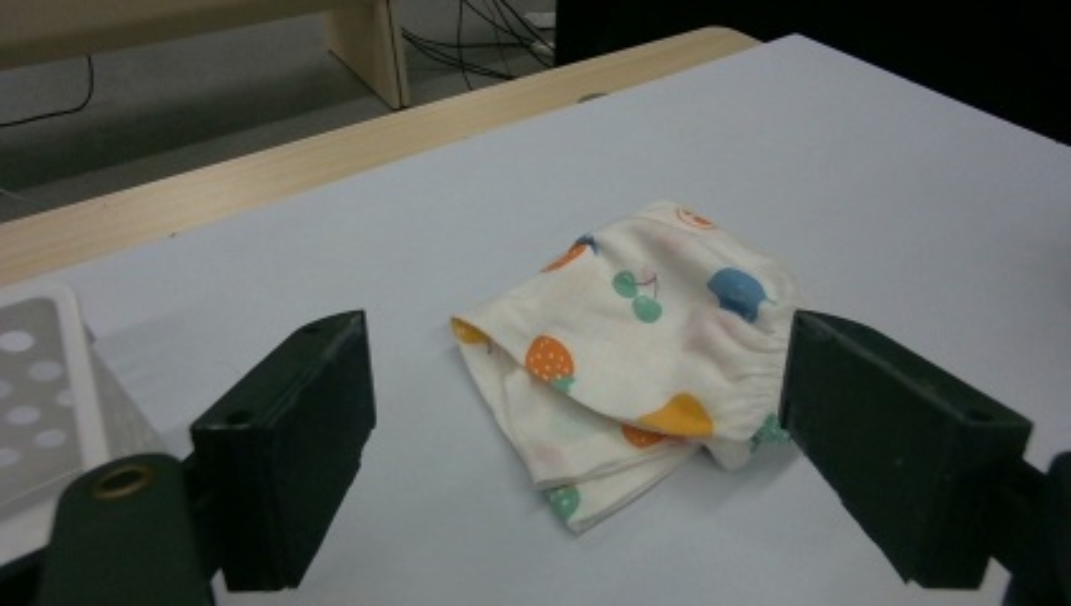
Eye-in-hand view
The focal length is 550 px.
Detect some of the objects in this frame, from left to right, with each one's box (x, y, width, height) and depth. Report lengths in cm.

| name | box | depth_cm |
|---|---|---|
| white plastic basket | [0, 283, 164, 280] | 20.4 |
| black cable | [402, 30, 113, 51] | 200.6 |
| white patterned cloth | [452, 202, 351, 331] | 25.9 |

